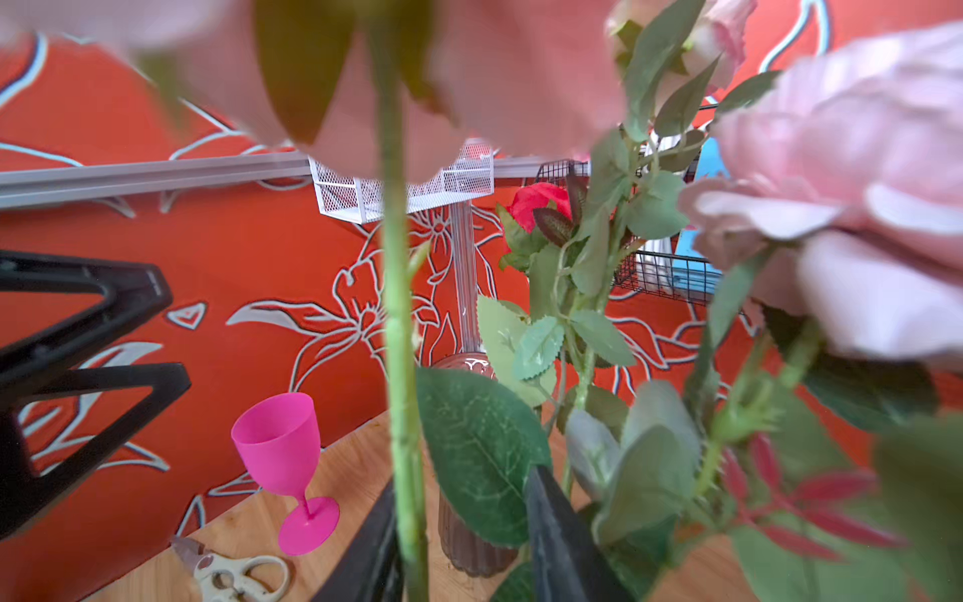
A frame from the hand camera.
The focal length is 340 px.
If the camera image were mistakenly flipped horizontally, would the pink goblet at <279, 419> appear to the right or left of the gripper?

right

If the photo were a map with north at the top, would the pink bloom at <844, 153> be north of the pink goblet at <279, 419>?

yes

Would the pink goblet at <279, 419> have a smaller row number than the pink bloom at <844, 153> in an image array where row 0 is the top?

no

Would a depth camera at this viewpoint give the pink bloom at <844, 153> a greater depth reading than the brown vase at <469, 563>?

no

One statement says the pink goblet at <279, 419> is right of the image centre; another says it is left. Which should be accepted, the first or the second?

the second

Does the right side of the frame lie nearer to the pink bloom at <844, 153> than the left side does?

yes

